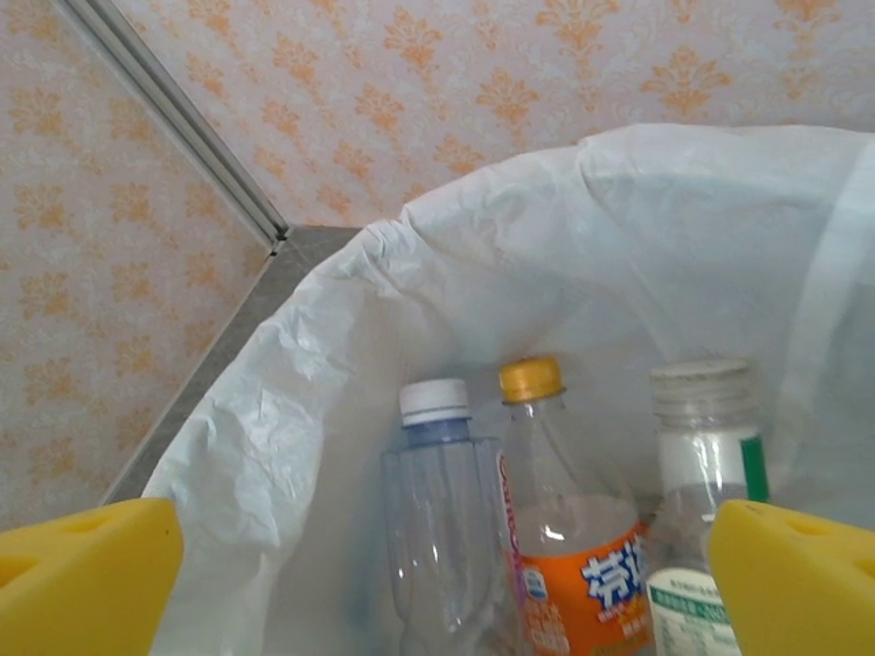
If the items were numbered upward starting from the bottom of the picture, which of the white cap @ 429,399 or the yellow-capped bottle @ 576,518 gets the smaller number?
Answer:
The yellow-capped bottle.
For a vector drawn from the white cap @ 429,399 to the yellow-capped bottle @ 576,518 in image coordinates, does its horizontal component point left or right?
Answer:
Right.
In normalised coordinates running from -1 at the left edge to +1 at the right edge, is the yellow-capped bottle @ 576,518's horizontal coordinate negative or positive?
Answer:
Positive.
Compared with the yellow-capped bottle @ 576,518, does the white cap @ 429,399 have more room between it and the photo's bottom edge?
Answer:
Yes.
